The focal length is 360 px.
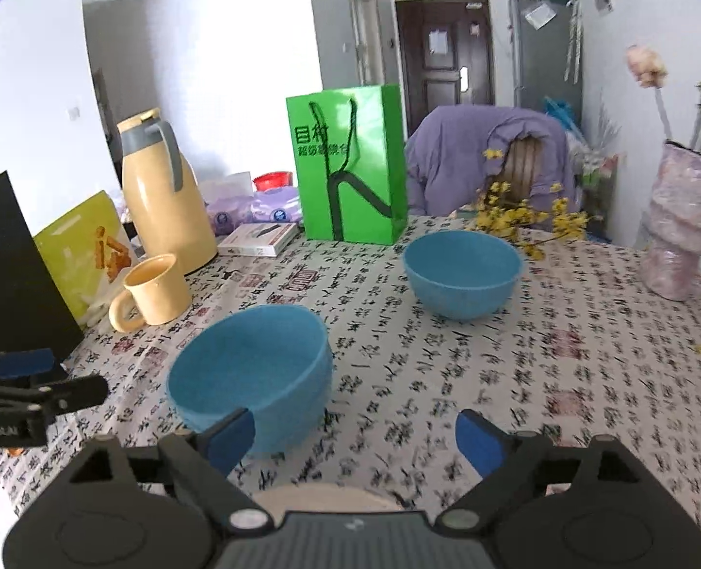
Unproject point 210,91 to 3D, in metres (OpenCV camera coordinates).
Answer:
(-1.286, -1.833, 2.834)

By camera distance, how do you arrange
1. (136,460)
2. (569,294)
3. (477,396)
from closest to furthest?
(136,460) → (477,396) → (569,294)

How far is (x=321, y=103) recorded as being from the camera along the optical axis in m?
0.53

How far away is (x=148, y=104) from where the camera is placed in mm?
3129

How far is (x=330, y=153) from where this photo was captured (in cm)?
57.4

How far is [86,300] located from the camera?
53.6cm

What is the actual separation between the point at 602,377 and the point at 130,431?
1.769ft

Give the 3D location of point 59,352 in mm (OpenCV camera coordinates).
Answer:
(-487, 94, 449)

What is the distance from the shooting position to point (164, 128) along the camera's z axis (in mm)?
485

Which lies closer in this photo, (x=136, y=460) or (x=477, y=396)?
(x=136, y=460)

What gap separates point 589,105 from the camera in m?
1.96

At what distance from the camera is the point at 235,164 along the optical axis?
3.21m

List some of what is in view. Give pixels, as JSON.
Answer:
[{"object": "pink vase", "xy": [684, 231]}]

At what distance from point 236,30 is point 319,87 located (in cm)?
98.3

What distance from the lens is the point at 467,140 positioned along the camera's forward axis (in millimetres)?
1074

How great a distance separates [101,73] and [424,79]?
4088mm

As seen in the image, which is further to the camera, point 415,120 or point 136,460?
point 415,120

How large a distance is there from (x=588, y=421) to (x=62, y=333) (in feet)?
2.44
